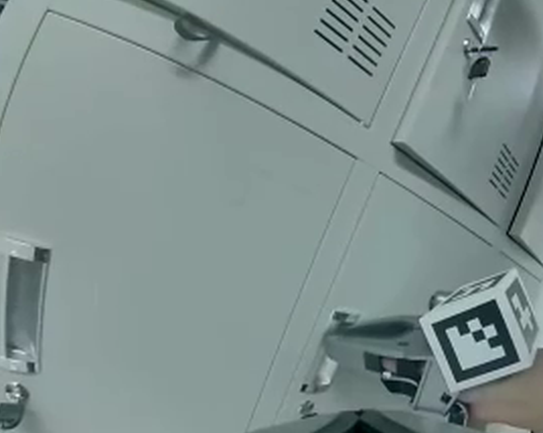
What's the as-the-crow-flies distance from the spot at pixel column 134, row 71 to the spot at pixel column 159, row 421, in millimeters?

301mm

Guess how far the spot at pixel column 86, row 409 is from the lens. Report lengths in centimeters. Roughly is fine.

24cm

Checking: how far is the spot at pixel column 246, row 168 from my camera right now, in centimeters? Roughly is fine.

25cm

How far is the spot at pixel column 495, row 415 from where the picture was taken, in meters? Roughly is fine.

0.17m

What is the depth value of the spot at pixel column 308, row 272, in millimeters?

287mm

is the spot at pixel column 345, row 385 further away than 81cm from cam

Nope

